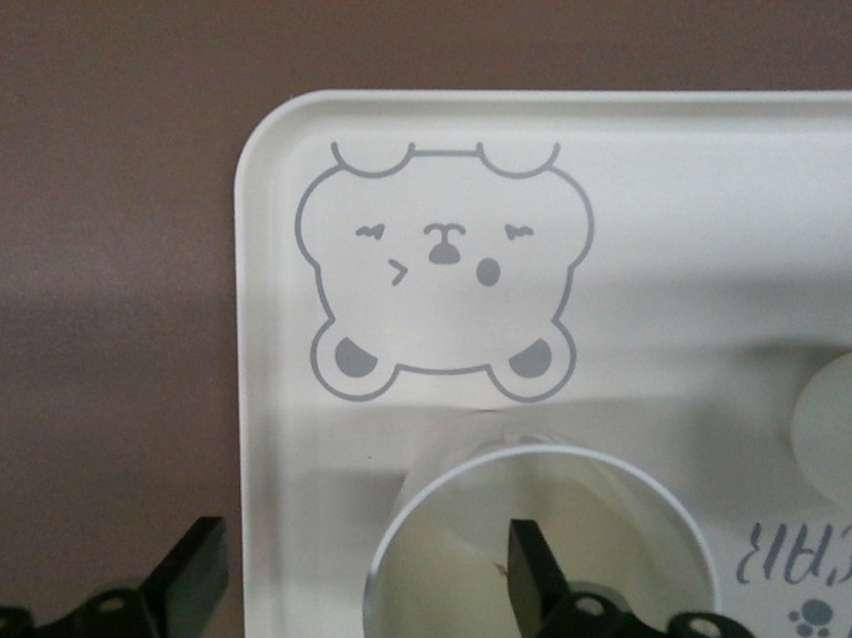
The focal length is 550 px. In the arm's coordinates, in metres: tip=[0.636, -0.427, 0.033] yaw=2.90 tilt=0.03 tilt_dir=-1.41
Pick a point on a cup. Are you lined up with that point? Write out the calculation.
Cup: at (440, 621)
Where the gripper would land: (366, 555)
Offset right in the image: about 0.022 m
Offset up in the image: about -0.017 m
Image right, in the arm's axes = (cos(yaw), sin(yaw)) = (cos(2.90), sin(2.90)) = (-0.971, 0.239)
Image up, in the arm's axes = (-sin(yaw), cos(yaw)) = (-0.239, -0.971)
Move = offset right * image right + offset up * image up = 0.022 * (-0.971, 0.239) + (-0.017) * (-0.239, -0.971) = (-0.017, 0.022) m
Goal = tip + move = (0.636, -0.427) + (-0.017, 0.022) = (0.619, -0.405) m
Distance to move = sqrt((-0.017)^2 + 0.022^2) = 0.028 m
Lined up (within 0.02 m)? 0.028 >= 0.02, so no
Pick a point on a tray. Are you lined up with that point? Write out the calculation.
Tray: at (613, 266)
Where the gripper would land: (366, 555)
Offset right in the image: about 0.086 m
Offset up in the image: about 0.087 m
Image right, in the arm's axes = (cos(yaw), sin(yaw)) = (cos(2.90), sin(2.90)) = (-0.971, 0.239)
Image up, in the arm's axes = (-sin(yaw), cos(yaw)) = (-0.239, -0.971)
Move = offset right * image right + offset up * image up = 0.086 * (-0.971, 0.239) + 0.087 * (-0.239, -0.971) = (-0.104, -0.064) m
Goal = tip + move = (0.636, -0.427) + (-0.104, -0.064) = (0.532, -0.491) m
Distance to move = sqrt((-0.104)^2 + (-0.064)^2) = 0.122 m
Lined up (within 0.02 m)? 0.122 >= 0.02, so no
